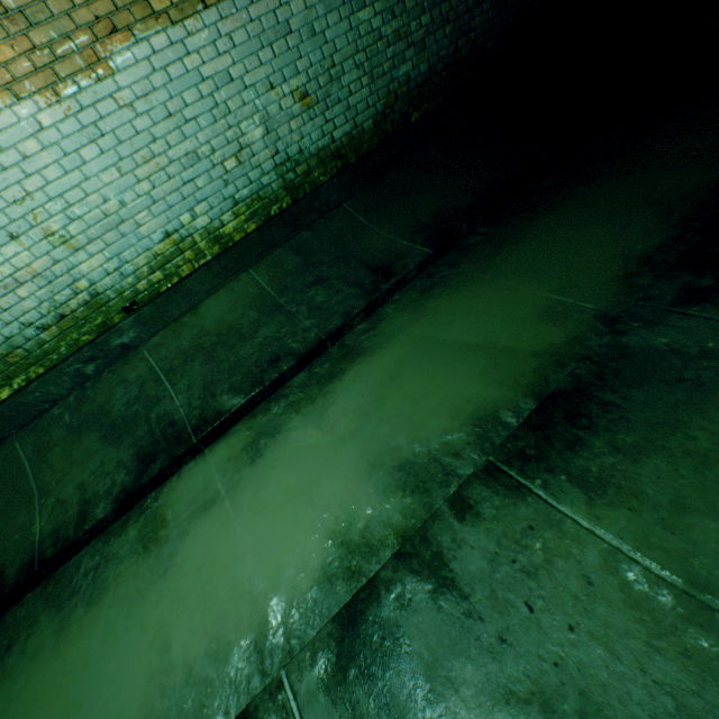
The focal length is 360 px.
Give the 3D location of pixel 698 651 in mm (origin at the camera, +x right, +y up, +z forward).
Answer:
(927, -798, 984)

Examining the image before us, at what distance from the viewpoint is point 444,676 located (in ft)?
4.03

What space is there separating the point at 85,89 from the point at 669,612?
434cm

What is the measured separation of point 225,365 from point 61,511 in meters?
1.58

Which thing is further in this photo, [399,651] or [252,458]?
[252,458]

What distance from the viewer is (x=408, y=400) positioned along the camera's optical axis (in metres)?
2.32

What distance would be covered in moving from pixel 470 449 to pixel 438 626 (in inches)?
32.7

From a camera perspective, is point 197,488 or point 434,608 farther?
point 197,488

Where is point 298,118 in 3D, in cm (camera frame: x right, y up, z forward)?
(-60, 238, 354)

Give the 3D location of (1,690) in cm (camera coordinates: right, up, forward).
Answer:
(-201, -186, 202)

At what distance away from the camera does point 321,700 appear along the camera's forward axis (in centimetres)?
133

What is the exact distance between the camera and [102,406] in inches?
125

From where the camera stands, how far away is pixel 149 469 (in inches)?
104

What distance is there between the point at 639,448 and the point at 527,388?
2.10 ft

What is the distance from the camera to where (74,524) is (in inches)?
100

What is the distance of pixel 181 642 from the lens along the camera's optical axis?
1.82m

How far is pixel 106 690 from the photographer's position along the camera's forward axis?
1.80 metres

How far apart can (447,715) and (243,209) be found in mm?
3879

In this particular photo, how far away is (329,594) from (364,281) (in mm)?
2431

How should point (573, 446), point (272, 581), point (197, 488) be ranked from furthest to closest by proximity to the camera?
1. point (197, 488)
2. point (272, 581)
3. point (573, 446)

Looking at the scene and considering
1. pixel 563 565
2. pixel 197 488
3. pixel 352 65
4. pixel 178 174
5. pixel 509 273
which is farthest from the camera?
pixel 352 65

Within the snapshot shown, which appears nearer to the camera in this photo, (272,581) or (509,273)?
(272,581)

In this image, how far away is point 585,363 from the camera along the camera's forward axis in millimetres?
1871
